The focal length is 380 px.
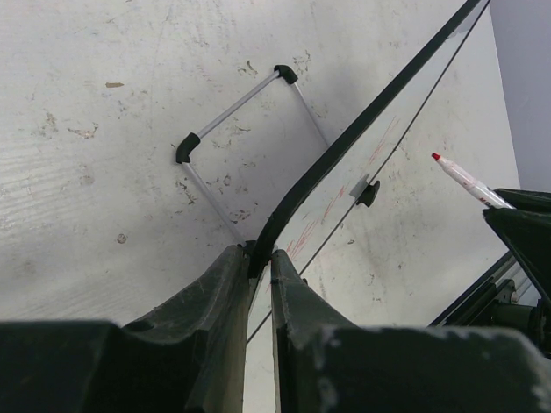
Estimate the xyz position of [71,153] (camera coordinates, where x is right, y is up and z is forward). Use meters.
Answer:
(-0.135, 0.035, 0.248)

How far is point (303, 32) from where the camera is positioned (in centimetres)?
39.2

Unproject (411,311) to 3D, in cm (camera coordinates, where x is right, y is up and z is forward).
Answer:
(17.4, -13.4, 48.2)

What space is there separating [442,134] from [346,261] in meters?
0.278

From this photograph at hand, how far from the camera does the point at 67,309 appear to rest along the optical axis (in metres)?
0.240

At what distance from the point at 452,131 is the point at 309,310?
0.575 m

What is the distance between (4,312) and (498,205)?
311mm

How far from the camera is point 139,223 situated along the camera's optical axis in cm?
27.3

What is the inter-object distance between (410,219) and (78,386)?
49.8 centimetres

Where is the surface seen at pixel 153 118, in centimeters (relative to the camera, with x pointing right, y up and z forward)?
(-9.2, 6.6, 28.5)

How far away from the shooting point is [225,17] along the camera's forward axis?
33.3cm

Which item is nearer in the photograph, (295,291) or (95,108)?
(295,291)

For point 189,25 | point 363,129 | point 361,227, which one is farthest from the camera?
point 361,227

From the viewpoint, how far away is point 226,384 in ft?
0.285

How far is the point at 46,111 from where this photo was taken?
0.240 metres

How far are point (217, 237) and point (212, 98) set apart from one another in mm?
116

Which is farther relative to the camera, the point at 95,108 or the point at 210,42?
the point at 210,42

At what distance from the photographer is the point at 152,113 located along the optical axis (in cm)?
28.4

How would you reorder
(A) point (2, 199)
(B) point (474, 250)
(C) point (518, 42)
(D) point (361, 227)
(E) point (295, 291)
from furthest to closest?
(C) point (518, 42), (B) point (474, 250), (D) point (361, 227), (A) point (2, 199), (E) point (295, 291)

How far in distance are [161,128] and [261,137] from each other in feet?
0.313

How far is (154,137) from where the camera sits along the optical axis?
11.22 inches

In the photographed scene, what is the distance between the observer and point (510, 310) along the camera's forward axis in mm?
575
